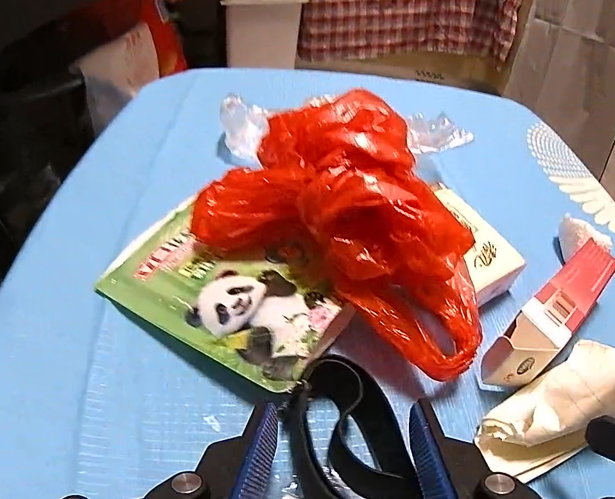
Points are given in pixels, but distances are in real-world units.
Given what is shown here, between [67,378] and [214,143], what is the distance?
0.20 meters

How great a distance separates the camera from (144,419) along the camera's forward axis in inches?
5.52

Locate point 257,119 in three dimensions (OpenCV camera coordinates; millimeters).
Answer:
(-39, -98, 285)

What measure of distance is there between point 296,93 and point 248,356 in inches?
11.47

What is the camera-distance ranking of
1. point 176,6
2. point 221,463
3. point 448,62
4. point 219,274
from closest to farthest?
point 221,463 < point 219,274 < point 176,6 < point 448,62

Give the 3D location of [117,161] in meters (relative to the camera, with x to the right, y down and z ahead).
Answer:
(-0.144, -0.070, 0.272)

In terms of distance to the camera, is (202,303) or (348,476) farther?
(202,303)

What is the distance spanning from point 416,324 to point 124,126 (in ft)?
0.98

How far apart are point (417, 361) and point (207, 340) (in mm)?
85

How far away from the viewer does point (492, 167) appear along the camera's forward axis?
0.30m

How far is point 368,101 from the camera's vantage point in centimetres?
16.5

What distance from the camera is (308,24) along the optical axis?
984 mm

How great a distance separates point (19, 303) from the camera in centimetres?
17.6

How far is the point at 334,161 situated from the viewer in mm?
152

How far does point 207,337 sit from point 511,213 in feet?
0.73

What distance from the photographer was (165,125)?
12.28 inches

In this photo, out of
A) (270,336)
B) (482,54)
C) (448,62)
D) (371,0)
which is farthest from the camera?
(448,62)

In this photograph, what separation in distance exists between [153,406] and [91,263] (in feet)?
0.32

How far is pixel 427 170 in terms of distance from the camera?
0.28m

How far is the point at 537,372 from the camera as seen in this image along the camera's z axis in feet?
0.47

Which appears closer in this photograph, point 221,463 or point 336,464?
point 221,463

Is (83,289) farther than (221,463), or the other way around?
(83,289)

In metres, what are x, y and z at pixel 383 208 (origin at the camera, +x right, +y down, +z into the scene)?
(0.028, -0.016, 0.145)
